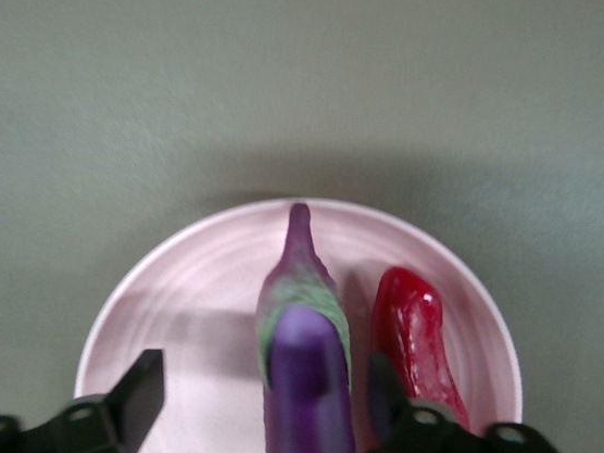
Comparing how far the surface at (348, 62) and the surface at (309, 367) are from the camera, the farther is the surface at (348, 62).
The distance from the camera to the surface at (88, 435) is 9.9 cm.
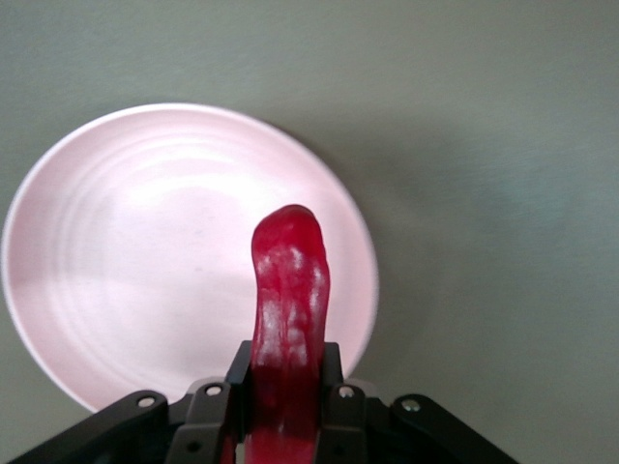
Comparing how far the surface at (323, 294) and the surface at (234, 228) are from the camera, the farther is the surface at (234, 228).
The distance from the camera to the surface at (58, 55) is 19.3 cm.
